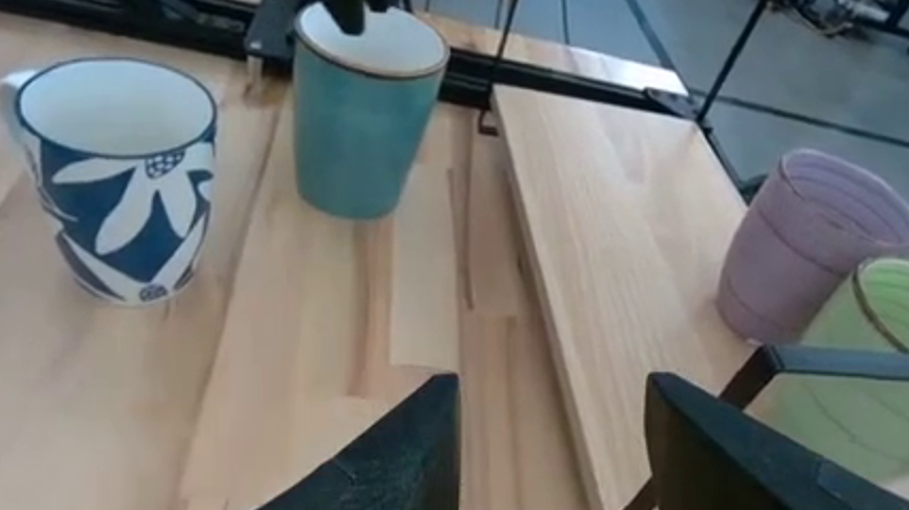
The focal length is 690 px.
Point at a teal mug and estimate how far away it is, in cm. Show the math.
Pixel: (366, 75)
Opposite edges: (295, 109), (429, 116)
Size in the image = √((429 - 295)² + (116 - 109)²) = 134 px
Real size ≈ 8.1 cm
Depth = focal length × real size / size in the image = 690 × 8.1 / 134 = 41.7 cm
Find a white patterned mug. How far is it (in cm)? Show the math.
Pixel: (111, 117)
Opposite edges: (107, 58), (107, 300)
Size in the image = 300 - 58 = 242 px
Real size ≈ 12.6 cm
Depth = focal length × real size / size in the image = 690 × 12.6 / 242 = 35.9 cm
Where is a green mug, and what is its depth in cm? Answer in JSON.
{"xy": [890, 428], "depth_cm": 30.5}
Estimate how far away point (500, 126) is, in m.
0.545
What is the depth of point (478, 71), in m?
0.658
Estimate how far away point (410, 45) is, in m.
0.422
